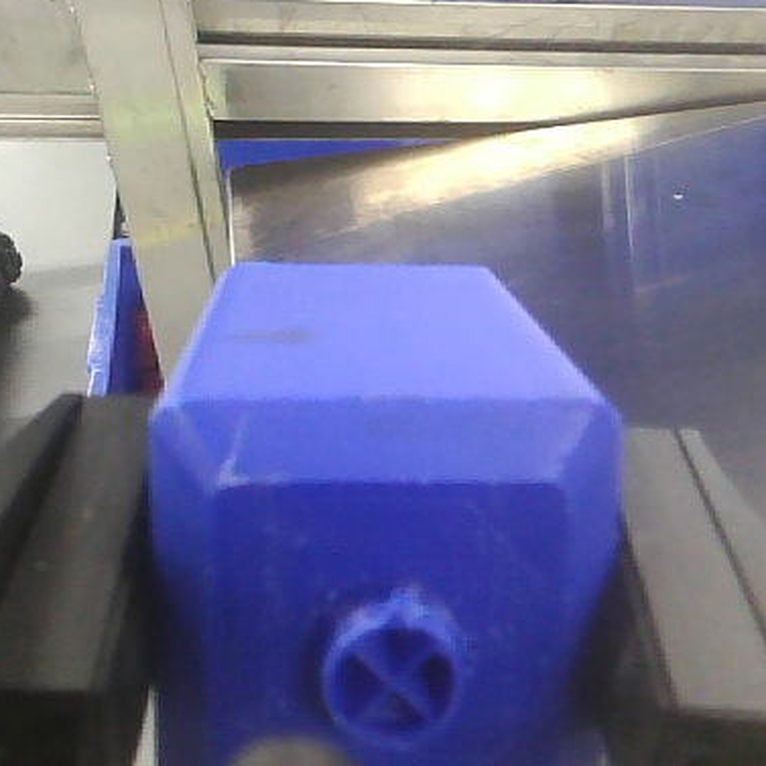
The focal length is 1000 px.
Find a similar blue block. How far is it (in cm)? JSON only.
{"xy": [387, 462], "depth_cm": 7.7}
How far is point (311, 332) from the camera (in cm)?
10.5
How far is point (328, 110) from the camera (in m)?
0.640
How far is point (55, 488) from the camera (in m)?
0.095
